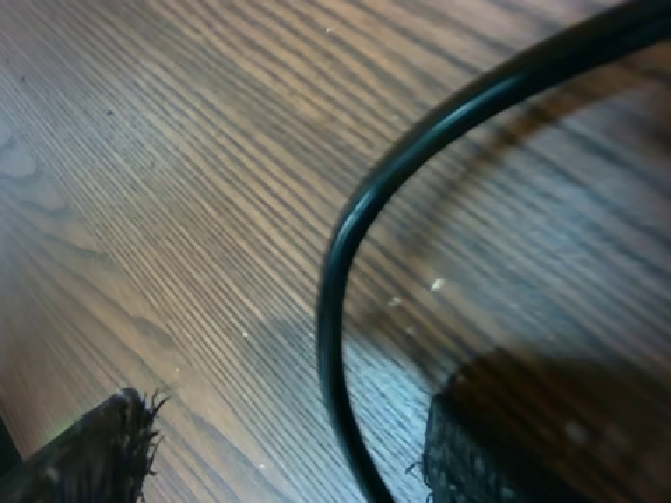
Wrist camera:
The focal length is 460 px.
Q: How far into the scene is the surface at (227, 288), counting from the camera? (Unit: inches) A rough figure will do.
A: 5 in
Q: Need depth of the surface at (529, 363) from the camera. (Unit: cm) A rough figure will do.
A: 9 cm
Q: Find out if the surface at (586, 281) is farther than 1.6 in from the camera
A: yes
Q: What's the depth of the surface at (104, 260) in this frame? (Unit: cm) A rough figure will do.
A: 17 cm
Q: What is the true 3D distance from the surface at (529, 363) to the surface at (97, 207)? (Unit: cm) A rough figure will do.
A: 16 cm
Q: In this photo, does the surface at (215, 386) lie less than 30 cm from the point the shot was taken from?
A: yes
